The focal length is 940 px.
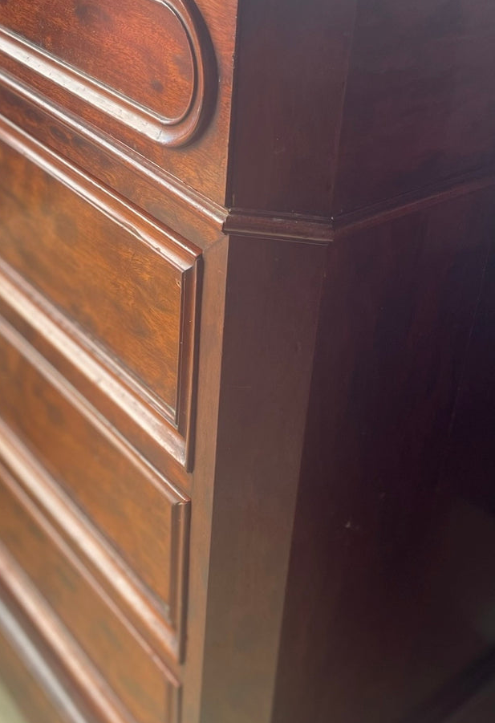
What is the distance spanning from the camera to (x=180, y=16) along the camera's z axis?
14.0 inches

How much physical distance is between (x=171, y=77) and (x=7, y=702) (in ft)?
2.32

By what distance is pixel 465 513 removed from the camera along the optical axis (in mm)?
625

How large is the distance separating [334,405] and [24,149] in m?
0.22

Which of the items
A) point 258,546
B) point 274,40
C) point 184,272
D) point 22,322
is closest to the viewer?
point 274,40

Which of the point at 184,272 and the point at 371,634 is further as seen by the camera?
the point at 371,634

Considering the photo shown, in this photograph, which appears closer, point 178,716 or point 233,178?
point 233,178

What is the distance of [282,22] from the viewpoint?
337 millimetres

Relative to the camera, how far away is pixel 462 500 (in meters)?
0.61

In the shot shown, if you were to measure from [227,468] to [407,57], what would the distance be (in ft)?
0.69

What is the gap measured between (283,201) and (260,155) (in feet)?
0.08

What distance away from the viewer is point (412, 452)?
1.75 ft

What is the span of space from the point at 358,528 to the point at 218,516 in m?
0.09

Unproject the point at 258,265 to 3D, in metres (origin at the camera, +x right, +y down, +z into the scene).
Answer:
(0.00, -0.04, 0.40)

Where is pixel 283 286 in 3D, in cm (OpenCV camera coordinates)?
(2, -3, 41)

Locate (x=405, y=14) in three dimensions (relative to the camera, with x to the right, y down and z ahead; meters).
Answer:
(0.06, -0.13, 0.35)

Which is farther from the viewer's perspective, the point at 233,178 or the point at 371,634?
the point at 371,634

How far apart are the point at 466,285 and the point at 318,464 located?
0.12 metres

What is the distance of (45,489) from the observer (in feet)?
2.16

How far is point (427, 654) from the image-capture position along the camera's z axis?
0.70 meters

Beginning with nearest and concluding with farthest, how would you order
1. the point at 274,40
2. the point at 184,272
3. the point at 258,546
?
the point at 274,40 < the point at 184,272 < the point at 258,546

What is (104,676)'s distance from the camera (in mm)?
696

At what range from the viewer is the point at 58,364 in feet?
1.89
